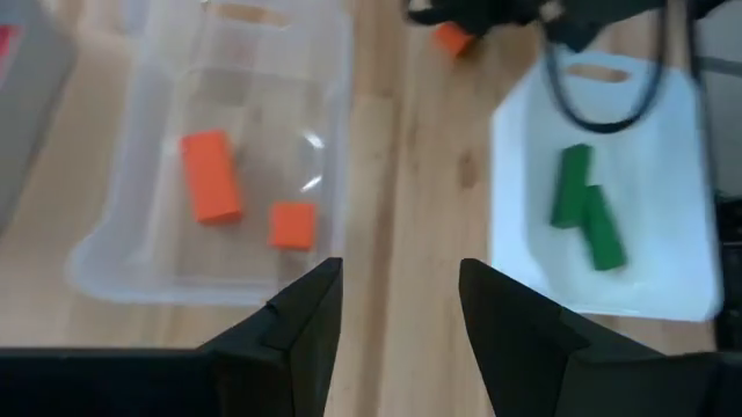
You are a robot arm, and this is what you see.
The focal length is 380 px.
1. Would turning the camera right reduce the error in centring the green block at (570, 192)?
Yes.
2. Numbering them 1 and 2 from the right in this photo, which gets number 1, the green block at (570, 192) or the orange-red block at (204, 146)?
The green block.
